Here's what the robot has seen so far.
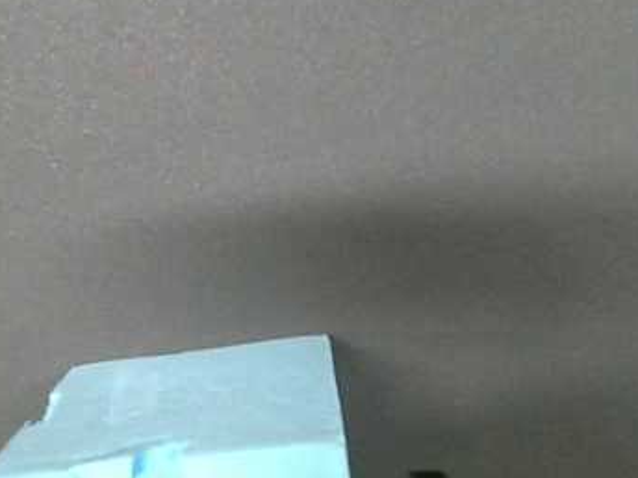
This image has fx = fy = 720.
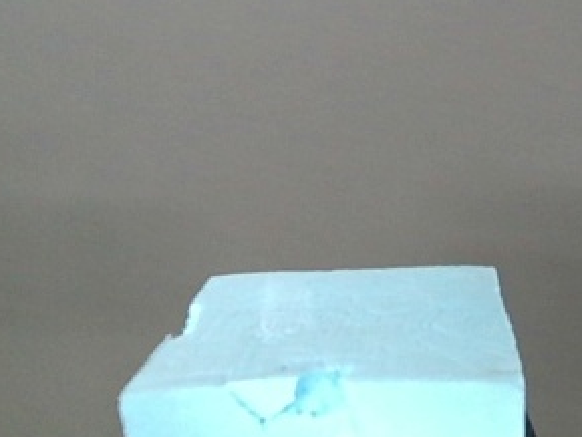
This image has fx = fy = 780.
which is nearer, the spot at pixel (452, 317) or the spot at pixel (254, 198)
The spot at pixel (452, 317) is closer.
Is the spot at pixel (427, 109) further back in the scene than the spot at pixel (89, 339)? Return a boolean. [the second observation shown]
false
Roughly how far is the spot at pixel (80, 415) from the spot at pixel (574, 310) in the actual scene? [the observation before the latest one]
Roughly 11.1 cm in a straight line.
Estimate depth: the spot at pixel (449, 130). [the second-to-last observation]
About 16.2 cm from the camera.
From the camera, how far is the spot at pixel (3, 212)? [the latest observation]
Approximately 45.9 cm.
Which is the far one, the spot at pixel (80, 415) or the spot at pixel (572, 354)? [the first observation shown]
The spot at pixel (572, 354), by depth.
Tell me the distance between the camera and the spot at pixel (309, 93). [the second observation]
Somewhere near 40.6 cm.
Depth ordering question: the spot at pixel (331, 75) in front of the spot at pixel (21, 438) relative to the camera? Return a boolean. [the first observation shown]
false
